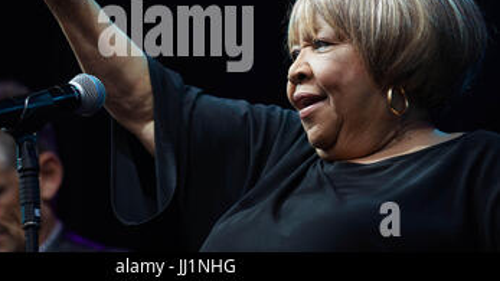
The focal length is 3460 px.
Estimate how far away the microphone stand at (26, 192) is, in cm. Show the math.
Edge pixels: (24, 134), (35, 252)
True span ≈ 14.1 cm
Apparent span = √((35 − 24)² + (252 − 134)²) = 119 px
Depth = focal length × true span / apparent span = 3460 × 14.1 / 119 = 410.0 cm
